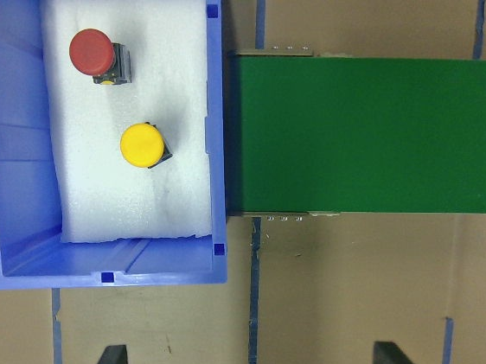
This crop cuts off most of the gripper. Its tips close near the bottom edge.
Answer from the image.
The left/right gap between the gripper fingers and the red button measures 5 inches to the left.
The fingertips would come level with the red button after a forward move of 8 inches.
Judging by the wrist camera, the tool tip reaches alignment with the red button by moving up.
